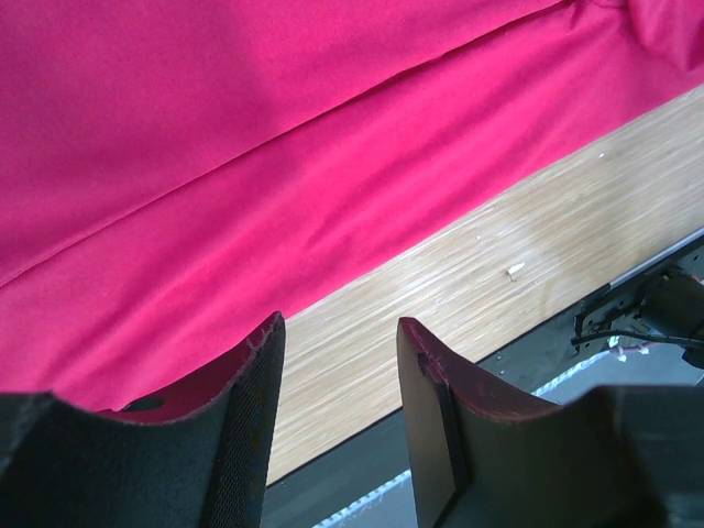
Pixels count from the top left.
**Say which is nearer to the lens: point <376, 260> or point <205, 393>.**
Of point <205, 393> and point <376, 260>, the one nearer the lens is point <205, 393>.

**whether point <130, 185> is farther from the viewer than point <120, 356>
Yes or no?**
no

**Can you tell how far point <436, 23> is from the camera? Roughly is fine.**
The camera is separated from point <436, 23> by 20 centimetres.

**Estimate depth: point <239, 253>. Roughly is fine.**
The z-distance from the camera to point <239, 253> is 23 centimetres.

